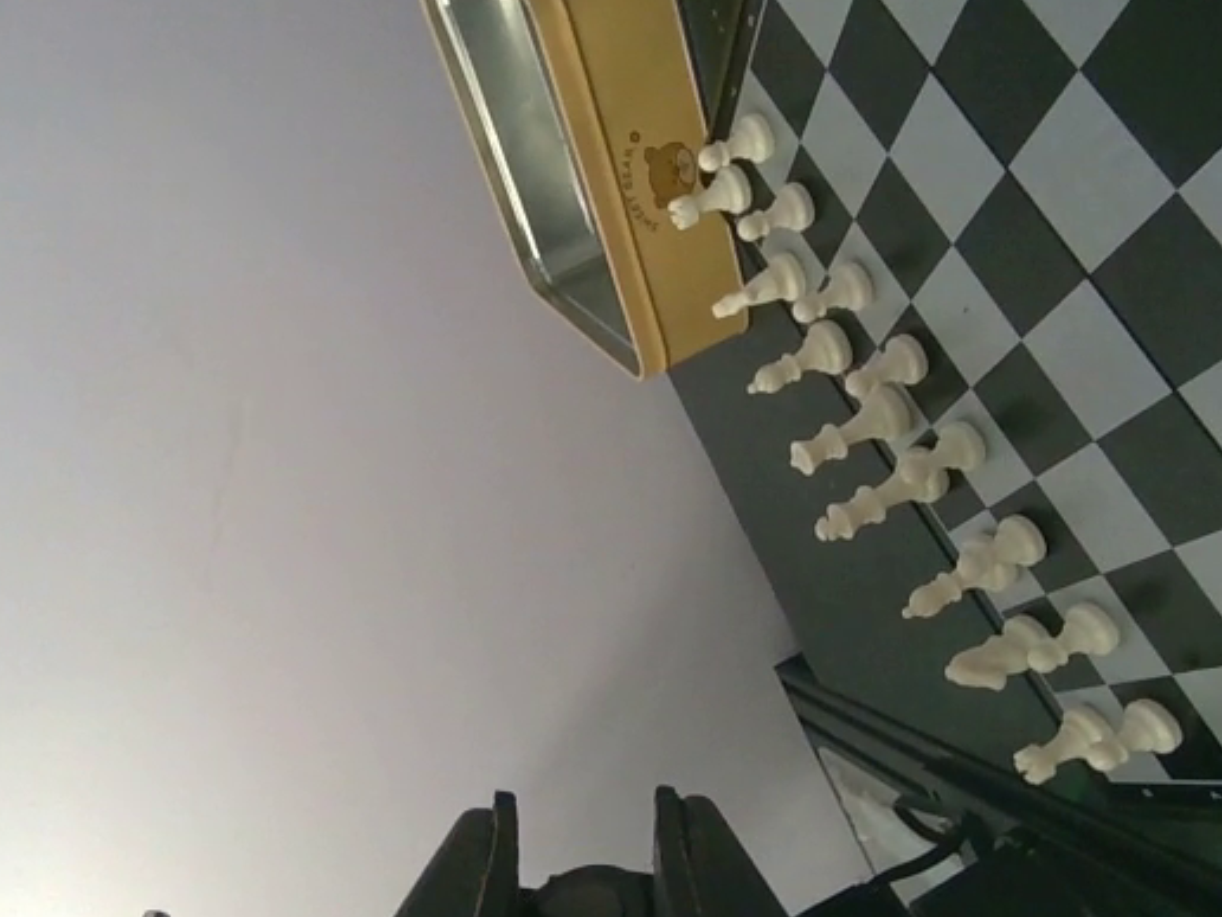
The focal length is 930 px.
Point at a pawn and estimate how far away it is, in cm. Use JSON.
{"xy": [728, 193], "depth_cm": 33.6}
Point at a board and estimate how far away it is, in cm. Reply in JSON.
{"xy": [1066, 155], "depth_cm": 19.6}
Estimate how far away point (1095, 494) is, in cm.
24.1
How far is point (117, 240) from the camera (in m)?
0.63
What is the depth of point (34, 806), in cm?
63.4
